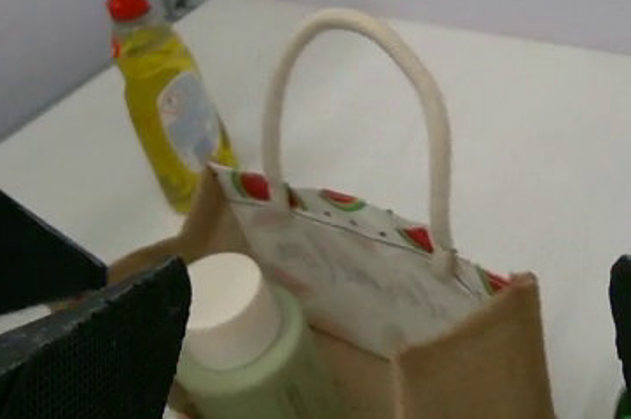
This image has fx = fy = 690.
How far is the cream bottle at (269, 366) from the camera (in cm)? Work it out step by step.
Real span ≈ 6.3 cm
Edges: (192, 400), (316, 346)
Span in the image = sqrt((316 - 192)^2 + (400 - 346)^2) = 135 px
Distance from the camera = focal length * real span / span in the image = 690 * 6.3 / 135 = 32.2 cm
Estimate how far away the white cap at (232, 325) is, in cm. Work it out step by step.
Real span ≈ 5.3 cm
Edges: (230, 368), (237, 255)
Span in the image = sqrt((237 - 230)^2 + (368 - 255)^2) = 113 px
Distance from the camera = focal length * real span / span in the image = 690 * 5.3 / 113 = 32.4 cm
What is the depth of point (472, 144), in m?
0.623
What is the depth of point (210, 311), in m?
0.310
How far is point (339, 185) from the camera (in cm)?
60.2
